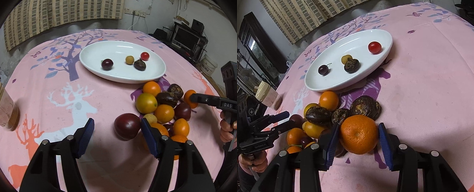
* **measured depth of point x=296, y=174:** 0.15m
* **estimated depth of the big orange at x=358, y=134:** 0.11m
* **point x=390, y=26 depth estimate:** 0.33m
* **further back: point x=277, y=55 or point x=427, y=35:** point x=277, y=55
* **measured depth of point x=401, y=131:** 0.13m
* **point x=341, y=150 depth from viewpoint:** 0.14m
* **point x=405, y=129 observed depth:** 0.12m
